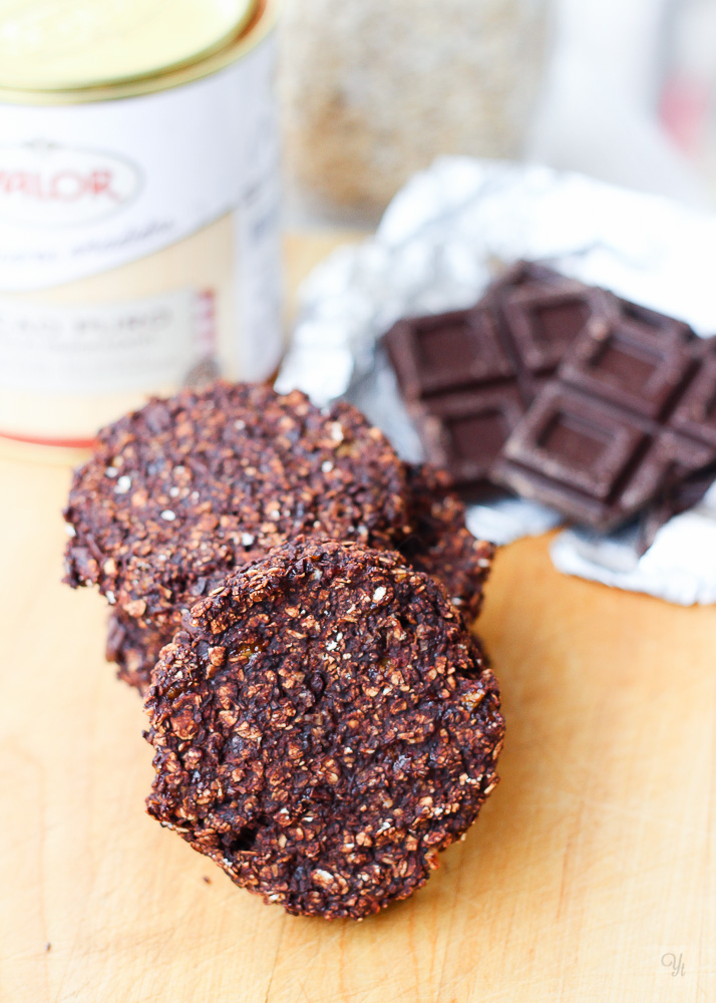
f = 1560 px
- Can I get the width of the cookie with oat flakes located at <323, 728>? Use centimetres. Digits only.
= 7.3
